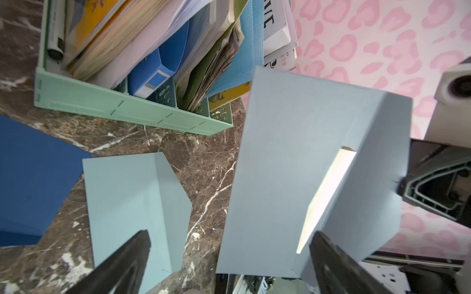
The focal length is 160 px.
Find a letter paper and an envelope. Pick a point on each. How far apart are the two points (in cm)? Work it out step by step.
Letter paper: pixel (323, 196), depth: about 15.0 cm
Envelope: pixel (287, 163), depth: about 13.6 cm
Offset in the image plane: about 4.8 cm
Depth offset = 15.0 - 13.6 = 1.4 cm
Total distance = sqrt(offset in the image plane^2 + depth offset^2) = sqrt(4.8^2 + 1.4^2) = 5.0 cm
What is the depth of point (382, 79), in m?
0.498
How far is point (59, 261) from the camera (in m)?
0.211
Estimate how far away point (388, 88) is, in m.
0.498
